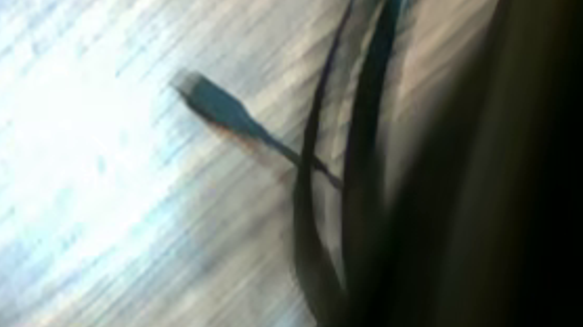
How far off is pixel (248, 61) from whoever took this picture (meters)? 0.304 m.
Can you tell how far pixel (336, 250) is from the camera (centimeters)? 29.5 cm.
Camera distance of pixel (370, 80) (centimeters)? 31.4 cm.
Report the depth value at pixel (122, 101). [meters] 0.288 m.
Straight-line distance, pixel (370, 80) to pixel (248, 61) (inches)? 2.1 in.
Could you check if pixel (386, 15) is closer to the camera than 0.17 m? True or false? False.
